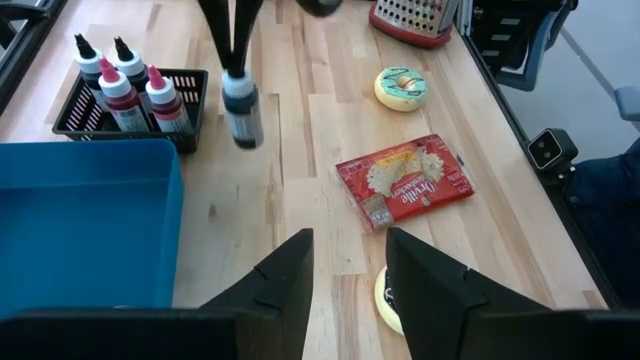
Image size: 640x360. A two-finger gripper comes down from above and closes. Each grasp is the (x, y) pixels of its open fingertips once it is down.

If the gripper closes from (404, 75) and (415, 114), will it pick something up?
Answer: Yes

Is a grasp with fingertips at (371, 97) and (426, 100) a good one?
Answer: Yes

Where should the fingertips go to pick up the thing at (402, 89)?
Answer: [[371, 84], [425, 103]]

